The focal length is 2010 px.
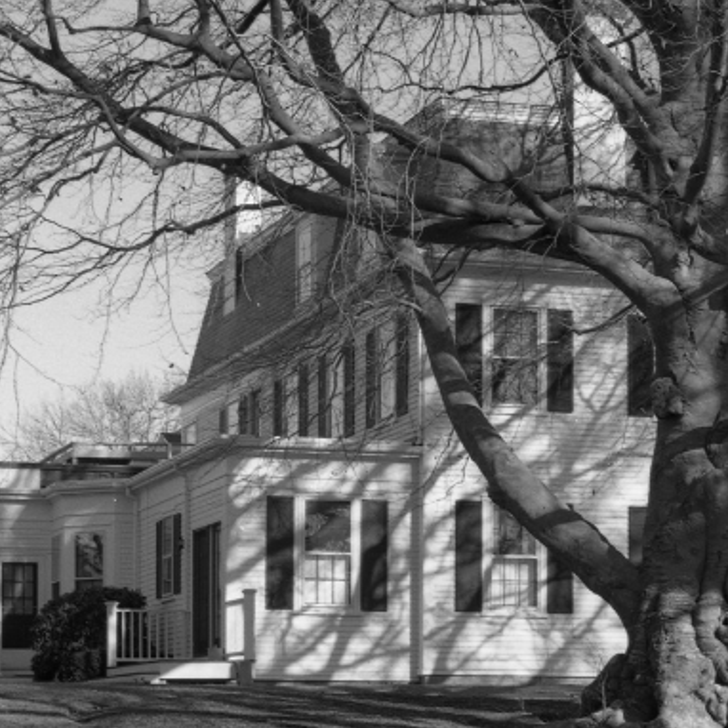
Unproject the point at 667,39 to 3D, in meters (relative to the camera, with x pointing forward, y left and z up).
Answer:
(15.10, -2.29, 2.44)

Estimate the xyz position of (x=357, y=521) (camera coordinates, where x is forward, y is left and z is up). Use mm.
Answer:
(28394, 96, -2201)

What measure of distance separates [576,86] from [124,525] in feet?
71.7

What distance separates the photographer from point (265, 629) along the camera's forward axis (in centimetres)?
2777

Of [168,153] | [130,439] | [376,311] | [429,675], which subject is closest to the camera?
[168,153]

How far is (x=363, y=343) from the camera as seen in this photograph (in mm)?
28395

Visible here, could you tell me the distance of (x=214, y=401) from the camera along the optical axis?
36861 mm

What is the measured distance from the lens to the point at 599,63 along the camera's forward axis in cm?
1360

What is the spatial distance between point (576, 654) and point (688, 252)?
14721 millimetres

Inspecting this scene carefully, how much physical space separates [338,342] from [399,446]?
13.0 metres

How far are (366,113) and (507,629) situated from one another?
17.3 metres

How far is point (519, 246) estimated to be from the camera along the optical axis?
14774 mm

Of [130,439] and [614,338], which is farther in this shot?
[130,439]

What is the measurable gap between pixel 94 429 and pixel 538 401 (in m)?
39.5

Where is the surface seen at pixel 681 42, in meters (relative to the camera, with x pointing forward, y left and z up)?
(14.70, -2.32, 2.35)

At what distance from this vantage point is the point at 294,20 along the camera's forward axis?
1330 cm

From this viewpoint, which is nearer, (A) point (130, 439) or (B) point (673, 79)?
(B) point (673, 79)

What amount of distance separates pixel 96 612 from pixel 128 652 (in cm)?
78

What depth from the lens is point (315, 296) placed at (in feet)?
53.5

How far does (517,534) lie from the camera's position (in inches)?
1125

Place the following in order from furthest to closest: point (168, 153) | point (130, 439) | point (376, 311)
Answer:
point (130, 439) → point (376, 311) → point (168, 153)

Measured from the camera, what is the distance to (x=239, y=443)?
91.6 ft
